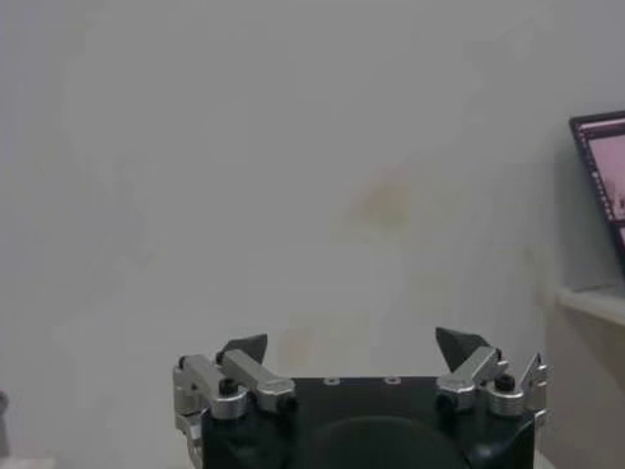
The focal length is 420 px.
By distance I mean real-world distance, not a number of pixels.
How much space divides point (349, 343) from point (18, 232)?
469 mm

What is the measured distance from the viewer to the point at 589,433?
0.648 metres

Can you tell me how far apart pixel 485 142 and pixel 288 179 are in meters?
0.298

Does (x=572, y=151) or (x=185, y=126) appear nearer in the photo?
(x=185, y=126)

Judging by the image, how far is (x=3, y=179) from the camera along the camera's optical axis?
0.559 meters

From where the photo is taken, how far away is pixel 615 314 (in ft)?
1.638

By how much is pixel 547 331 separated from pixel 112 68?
28.94 inches

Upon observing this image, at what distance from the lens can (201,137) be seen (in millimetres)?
575

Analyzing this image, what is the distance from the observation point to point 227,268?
0.586 metres

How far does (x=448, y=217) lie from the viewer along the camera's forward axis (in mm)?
612

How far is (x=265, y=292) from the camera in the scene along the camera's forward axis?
1.944 feet

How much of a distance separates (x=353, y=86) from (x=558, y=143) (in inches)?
12.88

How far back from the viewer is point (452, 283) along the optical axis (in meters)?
0.617

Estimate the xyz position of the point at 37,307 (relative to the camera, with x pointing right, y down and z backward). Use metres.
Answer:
(-0.364, 0.097, -0.568)

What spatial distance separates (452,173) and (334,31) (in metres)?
0.262

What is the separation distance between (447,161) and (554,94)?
199 millimetres

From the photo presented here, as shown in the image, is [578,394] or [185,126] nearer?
[185,126]

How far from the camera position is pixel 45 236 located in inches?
22.24

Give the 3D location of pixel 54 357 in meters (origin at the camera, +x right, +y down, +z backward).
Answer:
(-0.346, 0.165, -0.573)

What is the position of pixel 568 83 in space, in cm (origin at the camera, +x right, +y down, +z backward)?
(39.1, -23.0, -62.0)

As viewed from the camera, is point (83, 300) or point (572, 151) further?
point (572, 151)
